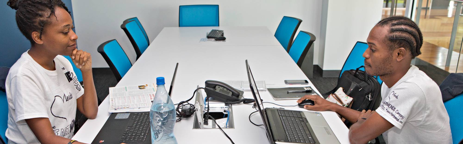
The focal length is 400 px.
Measured from the camera, the white conference table seen at (x=228, y=33) is 4.05 m away.
Measured from the camera, the open brochure seen at (x=131, y=98) is 2.20 m away.
Measured from the camera, the surface at (x=290, y=3) is 4.87 m away.
Measured from the camera, the surface at (x=311, y=108) is 2.10 m away.
